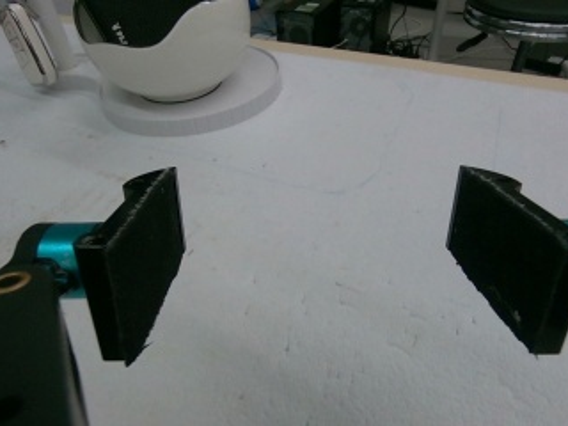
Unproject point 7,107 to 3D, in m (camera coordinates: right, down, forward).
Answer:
(-0.264, -0.101, 0.367)

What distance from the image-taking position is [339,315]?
18.3 cm

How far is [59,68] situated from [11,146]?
0.12 meters

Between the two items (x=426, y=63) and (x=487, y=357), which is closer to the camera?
(x=487, y=357)

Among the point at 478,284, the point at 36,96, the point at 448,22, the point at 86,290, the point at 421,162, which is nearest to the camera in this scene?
the point at 86,290

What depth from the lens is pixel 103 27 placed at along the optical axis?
0.958 feet

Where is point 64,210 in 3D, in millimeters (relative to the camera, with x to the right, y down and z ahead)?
(-143, -2, 250)

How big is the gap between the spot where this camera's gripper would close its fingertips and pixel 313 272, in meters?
0.09

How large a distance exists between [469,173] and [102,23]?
0.981 ft

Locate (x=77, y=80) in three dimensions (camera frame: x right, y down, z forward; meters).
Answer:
(-0.205, -0.131, 0.380)

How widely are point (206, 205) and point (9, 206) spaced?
0.443ft

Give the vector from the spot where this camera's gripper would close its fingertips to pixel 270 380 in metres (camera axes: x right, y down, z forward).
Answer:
(-0.015, 0.064, 0.050)

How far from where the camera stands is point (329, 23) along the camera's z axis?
61.16 inches

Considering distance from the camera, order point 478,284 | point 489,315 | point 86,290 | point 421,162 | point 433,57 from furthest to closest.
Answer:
point 433,57 > point 421,162 > point 489,315 > point 478,284 > point 86,290

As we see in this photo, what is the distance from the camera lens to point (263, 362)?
0.17 m

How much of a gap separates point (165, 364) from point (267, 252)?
76 millimetres

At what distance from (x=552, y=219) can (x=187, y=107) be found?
28.4 centimetres

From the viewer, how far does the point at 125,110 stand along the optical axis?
0.32 m

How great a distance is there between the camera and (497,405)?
0.15 m

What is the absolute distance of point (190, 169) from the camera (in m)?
0.27

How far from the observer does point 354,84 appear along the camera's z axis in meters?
0.36

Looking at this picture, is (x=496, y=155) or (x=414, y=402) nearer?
(x=414, y=402)

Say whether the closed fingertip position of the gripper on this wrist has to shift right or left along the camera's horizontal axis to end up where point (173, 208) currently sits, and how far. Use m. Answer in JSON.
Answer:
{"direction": "left", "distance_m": 0.039}

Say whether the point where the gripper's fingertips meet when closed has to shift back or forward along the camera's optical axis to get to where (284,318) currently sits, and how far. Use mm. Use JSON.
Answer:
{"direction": "forward", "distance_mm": 71}

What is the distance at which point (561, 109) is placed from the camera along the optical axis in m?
0.30

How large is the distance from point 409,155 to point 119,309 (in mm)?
238

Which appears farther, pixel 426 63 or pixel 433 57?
pixel 433 57
